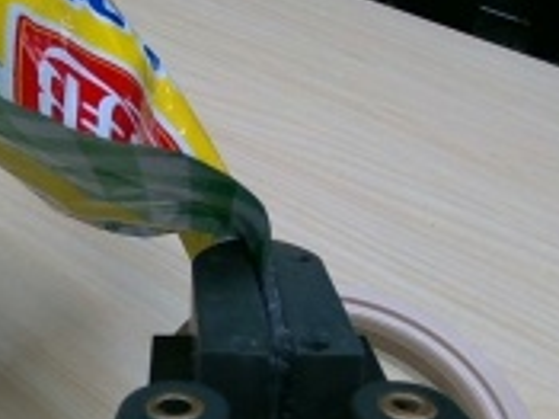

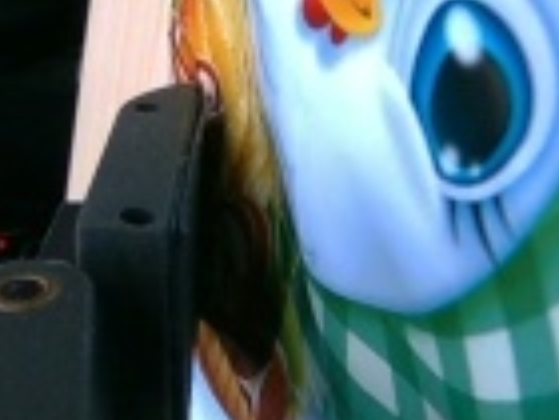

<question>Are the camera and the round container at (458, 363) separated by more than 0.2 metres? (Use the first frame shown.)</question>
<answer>No</answer>
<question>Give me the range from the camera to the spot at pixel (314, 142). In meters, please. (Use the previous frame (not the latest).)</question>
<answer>0.407 metres</answer>
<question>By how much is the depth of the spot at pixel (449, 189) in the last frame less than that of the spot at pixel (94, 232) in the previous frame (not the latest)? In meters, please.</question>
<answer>0.250 metres</answer>
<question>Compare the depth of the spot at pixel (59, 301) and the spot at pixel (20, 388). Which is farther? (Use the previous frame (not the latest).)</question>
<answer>The spot at pixel (59, 301)</answer>
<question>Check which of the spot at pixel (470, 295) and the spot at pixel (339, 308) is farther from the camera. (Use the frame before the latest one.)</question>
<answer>The spot at pixel (470, 295)</answer>
